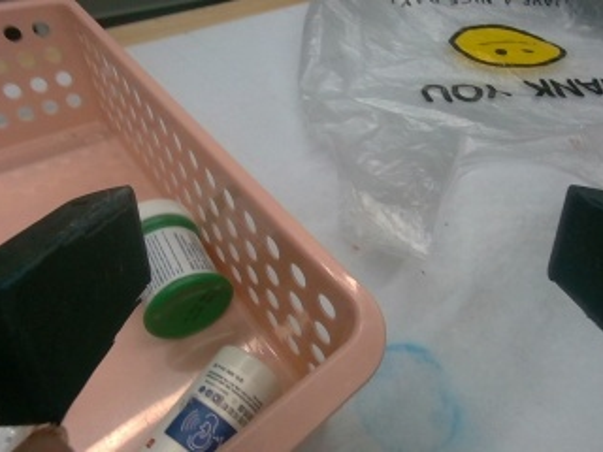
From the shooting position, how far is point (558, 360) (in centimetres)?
18.5

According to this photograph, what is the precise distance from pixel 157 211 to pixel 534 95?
0.332 m

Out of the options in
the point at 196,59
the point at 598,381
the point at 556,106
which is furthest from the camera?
the point at 196,59

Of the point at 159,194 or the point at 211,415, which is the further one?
the point at 159,194

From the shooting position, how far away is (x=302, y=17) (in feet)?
1.482

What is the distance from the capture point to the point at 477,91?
1.138 ft

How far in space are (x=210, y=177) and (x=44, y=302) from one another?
0.376 ft

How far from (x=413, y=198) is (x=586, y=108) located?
21.0 cm

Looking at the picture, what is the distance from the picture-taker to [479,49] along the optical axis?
0.393m

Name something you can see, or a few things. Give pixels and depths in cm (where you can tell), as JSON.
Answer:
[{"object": "white tube", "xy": [221, 396], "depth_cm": 14.4}, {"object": "green-capped bottle", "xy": [179, 277], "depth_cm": 17.0}, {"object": "bag", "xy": [496, 104], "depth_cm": 33.4}, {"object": "faint blue ring", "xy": [404, 390]}]

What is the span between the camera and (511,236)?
9.34 inches

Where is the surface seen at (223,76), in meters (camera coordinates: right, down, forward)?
(-0.067, -0.130, 0.359)

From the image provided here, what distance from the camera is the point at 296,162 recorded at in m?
0.279

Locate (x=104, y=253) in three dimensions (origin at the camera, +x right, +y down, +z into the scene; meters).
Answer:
(-0.034, 0.005, 0.072)

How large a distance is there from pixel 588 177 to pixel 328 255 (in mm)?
250

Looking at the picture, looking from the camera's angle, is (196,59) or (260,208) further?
(196,59)

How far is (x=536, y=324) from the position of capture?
198 millimetres

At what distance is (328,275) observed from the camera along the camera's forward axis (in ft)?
0.395
